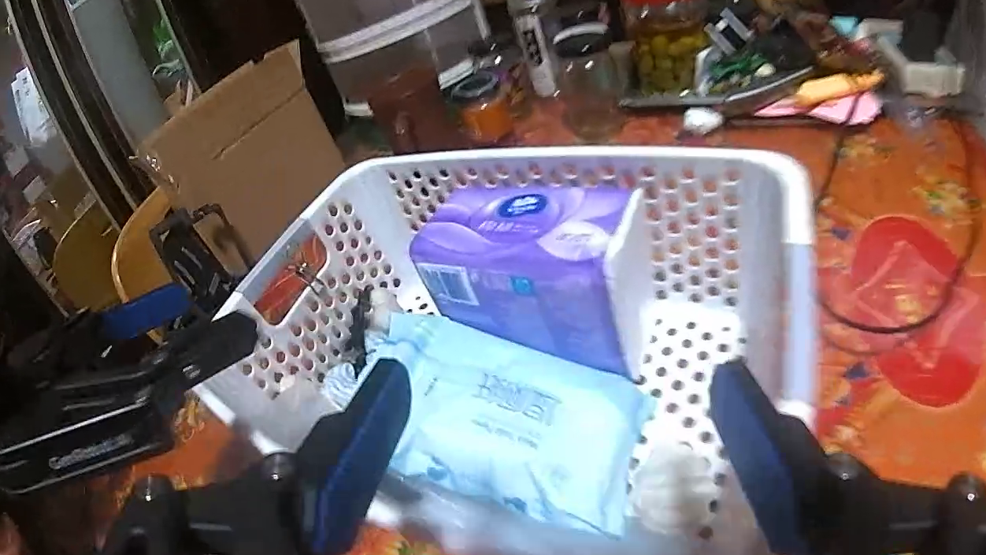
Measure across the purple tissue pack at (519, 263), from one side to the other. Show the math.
Physical size ≈ 8.7 cm
Edge pixels: (517, 342), (521, 188)
Size in pixels = √((521 - 517)² + (342 - 188)²) = 154 px
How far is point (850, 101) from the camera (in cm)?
42.4
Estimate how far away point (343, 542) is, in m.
0.072
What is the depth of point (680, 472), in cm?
22.7
